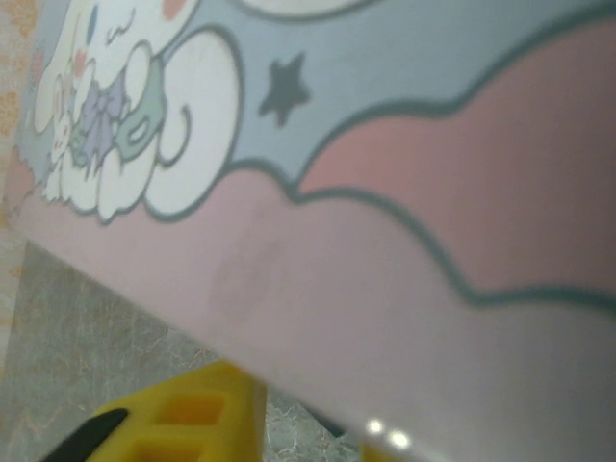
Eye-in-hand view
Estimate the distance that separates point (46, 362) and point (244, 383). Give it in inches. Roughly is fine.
14 inches.
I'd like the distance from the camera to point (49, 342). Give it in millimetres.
331 millimetres.
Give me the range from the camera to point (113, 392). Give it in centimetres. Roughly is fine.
22 centimetres.
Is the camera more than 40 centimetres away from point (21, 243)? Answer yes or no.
Yes.
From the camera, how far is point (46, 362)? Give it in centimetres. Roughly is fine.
33 centimetres.
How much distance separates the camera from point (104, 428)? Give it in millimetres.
59 millimetres.
